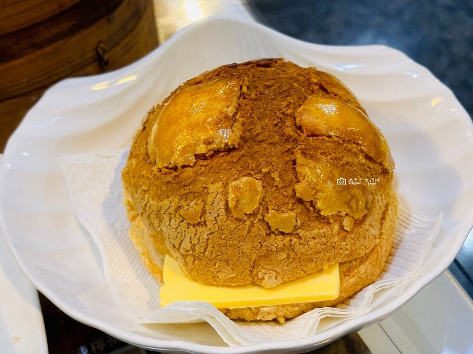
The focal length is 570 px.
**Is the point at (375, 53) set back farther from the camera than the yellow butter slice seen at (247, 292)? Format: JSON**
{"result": true}

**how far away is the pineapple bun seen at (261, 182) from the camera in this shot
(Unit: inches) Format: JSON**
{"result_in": 7.9}

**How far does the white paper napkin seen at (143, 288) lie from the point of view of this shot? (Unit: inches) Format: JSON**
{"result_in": 9.0}

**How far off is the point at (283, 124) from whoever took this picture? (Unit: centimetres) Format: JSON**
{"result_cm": 21.1}

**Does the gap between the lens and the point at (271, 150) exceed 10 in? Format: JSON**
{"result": false}

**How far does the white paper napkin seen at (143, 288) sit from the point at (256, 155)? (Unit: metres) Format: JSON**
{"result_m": 0.073}

